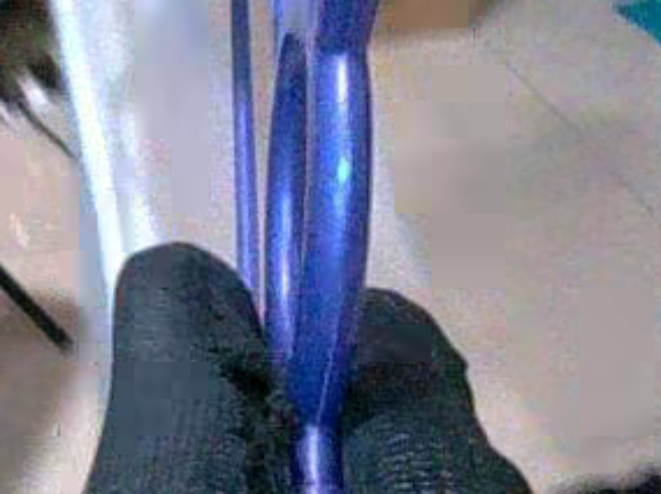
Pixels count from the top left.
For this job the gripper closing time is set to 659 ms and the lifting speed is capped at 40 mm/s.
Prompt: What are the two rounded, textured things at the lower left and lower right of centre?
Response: gripper fingers

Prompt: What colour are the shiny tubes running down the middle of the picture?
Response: The shiny tubes are a metallic bluish purple.

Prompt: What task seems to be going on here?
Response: A shiny, tube-like object is being gripped and held.

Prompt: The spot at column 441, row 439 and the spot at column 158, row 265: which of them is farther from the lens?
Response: My answer is the spot at column 158, row 265.

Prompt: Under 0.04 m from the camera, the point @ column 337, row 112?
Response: Nope

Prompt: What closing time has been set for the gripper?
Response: 659 ms

